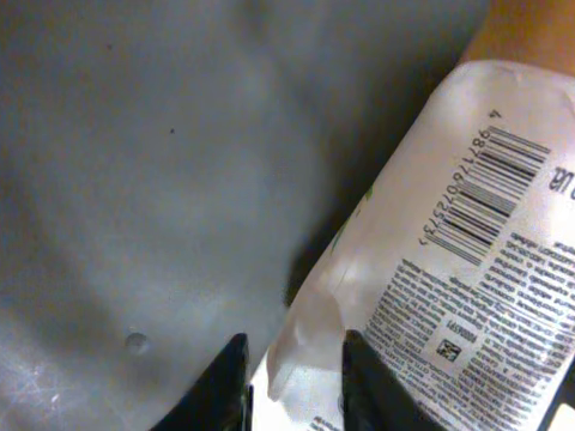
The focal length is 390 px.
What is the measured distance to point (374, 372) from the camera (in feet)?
0.242

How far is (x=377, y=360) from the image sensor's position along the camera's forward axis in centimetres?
7.9

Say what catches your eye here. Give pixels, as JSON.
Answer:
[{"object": "white tube", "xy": [490, 228]}]

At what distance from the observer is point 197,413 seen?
2.39 inches

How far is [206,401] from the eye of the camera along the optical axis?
0.064 m

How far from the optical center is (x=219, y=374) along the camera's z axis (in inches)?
2.88
